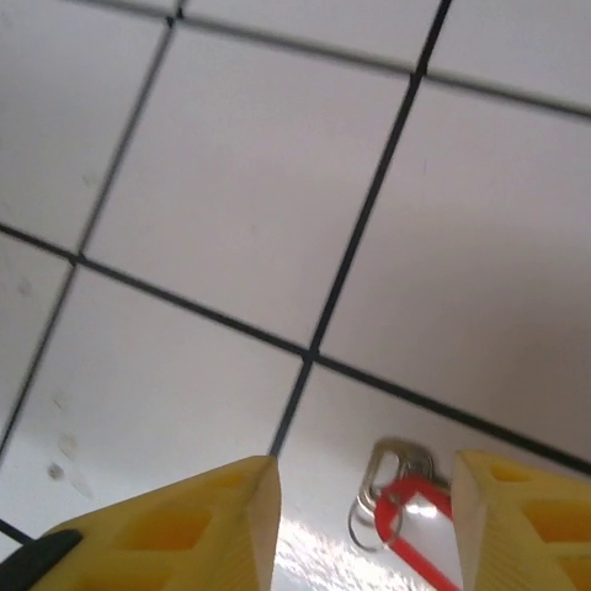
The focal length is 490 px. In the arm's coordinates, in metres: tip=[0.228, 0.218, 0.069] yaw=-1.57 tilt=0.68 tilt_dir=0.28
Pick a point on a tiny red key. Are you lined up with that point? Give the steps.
Tiny red key: at (406, 515)
Where the gripper would land if lowered straight down: (404, 446)
Offset right in the picture: about 0.000 m
Offset up in the picture: about -0.020 m
Picture right, in the arm's axes = (cos(yaw), sin(yaw)) = (cos(-1.57), sin(-1.57)) = (0.001, -1.000)
Picture up, in the arm's axes = (-sin(yaw), cos(yaw)) = (1.000, 0.001)
Move = offset right * picture right + offset up * picture up = 0.000 * (0.001, -1.000) + (-0.020) * (1.000, 0.001) = (-0.020, 0.000) m
Target = tip + move = (0.228, 0.218) + (-0.020, 0.000) = (0.208, 0.218) m
Length of the move = sqrt((-0.020)^2 + 0.000^2) = 0.02000 m
Lined up (within 0.02 m)? 0.02000 >= 0.02, so no
